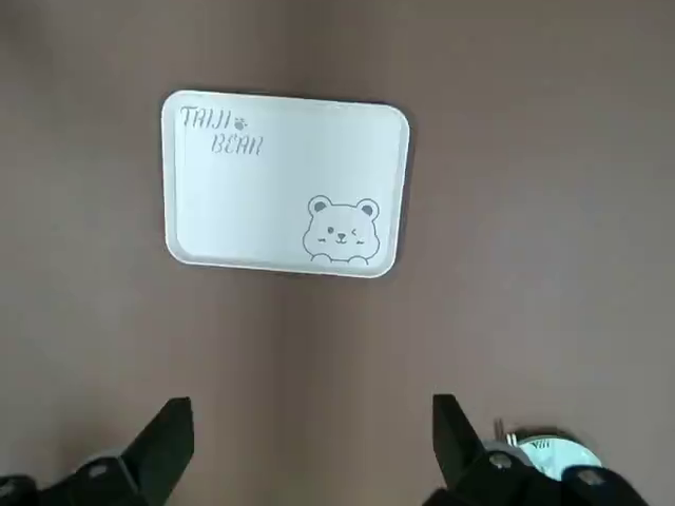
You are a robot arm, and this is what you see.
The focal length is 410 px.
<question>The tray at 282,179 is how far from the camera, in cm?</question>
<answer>Roughly 53.2 centimetres.</answer>
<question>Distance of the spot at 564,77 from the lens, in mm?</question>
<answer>Roughly 493 millimetres.</answer>
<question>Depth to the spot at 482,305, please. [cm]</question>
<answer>Roughly 56.7 centimetres.</answer>
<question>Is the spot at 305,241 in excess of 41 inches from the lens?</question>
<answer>No.</answer>
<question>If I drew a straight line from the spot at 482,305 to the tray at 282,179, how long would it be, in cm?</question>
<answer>Roughly 32.3 centimetres.</answer>
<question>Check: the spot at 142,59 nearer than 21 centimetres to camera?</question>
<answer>No.</answer>
